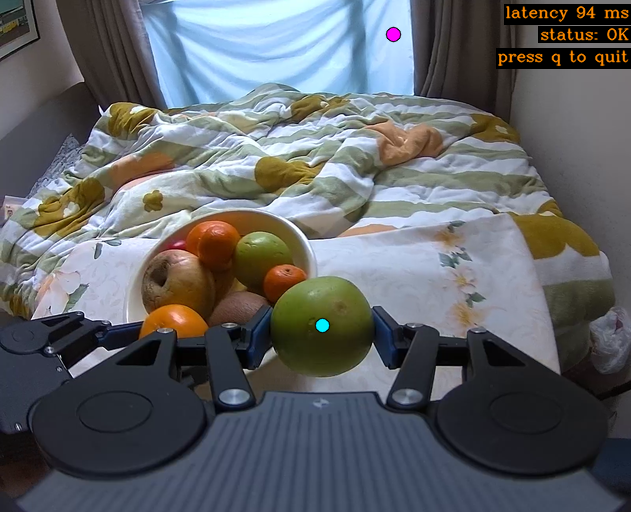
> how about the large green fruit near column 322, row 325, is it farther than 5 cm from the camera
yes
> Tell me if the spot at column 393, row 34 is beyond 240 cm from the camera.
no
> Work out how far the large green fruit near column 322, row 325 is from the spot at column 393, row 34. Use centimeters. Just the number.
139
